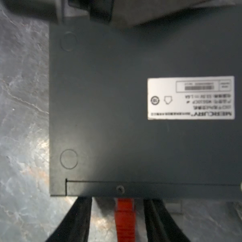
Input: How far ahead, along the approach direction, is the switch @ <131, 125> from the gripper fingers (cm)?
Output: 0.7 cm along the approach axis.
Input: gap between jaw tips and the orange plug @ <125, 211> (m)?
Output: Distance is 0.012 m.
